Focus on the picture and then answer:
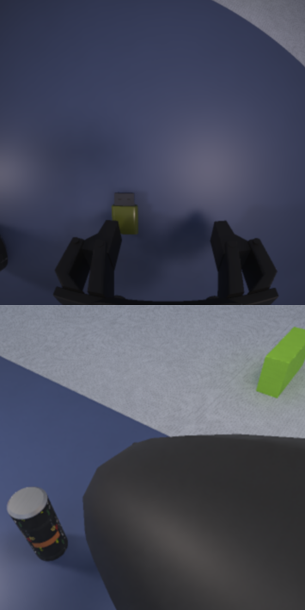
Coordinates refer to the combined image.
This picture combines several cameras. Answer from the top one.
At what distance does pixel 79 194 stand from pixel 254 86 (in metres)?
0.172

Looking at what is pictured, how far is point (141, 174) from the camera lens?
13.3cm

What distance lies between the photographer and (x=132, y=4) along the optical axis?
0.465 feet

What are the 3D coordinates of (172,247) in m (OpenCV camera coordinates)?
(0.014, 0.074, 0.130)

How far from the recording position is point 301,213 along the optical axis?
13.4cm

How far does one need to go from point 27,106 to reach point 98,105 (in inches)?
2.66

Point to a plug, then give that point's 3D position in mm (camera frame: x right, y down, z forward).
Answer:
[125,213], at (-19, 42, 122)

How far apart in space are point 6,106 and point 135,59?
0.127m

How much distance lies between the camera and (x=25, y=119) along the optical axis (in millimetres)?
133

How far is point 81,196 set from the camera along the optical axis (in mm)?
131

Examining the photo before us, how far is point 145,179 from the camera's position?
0.133 metres

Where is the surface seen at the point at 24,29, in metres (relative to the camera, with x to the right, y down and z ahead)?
(-0.144, -0.134, 0.138)

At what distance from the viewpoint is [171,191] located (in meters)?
0.133

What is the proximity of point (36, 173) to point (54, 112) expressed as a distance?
5.1cm

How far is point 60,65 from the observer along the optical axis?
0.447ft
